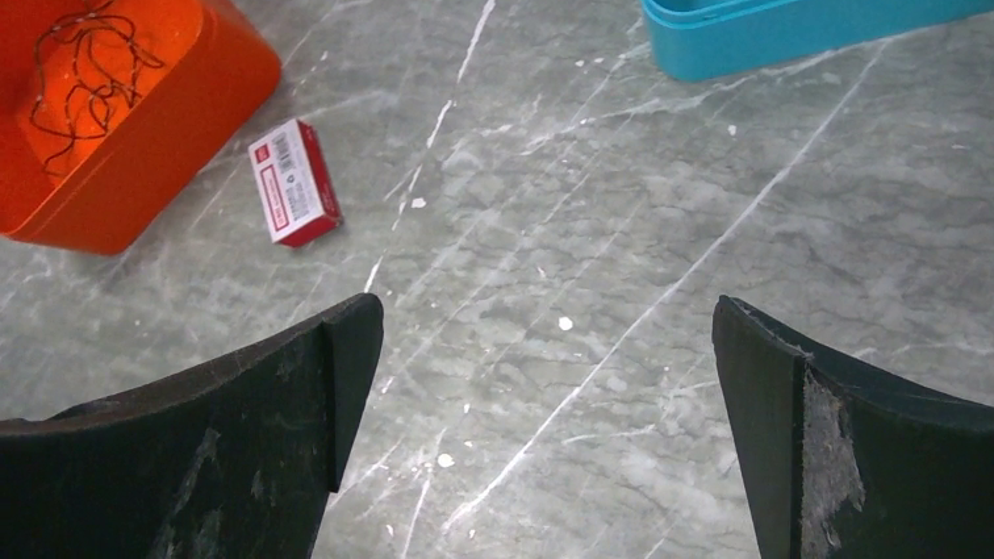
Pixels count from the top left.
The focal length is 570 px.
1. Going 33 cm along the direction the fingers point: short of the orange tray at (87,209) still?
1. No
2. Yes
1
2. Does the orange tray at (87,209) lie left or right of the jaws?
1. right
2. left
2
